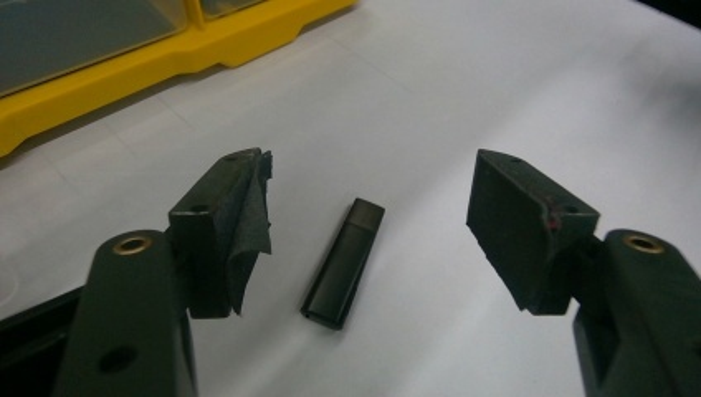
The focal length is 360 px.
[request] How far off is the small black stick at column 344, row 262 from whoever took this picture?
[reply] 152 mm
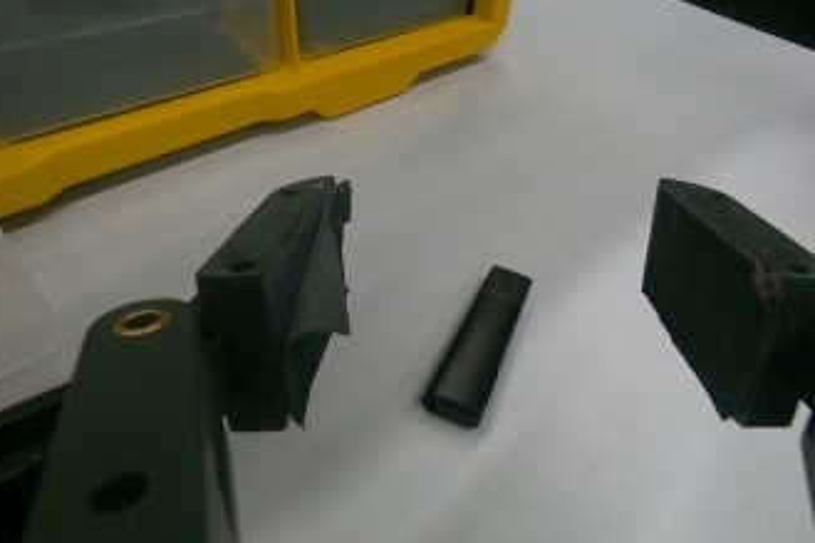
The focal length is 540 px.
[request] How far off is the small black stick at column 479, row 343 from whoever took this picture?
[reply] 167 mm
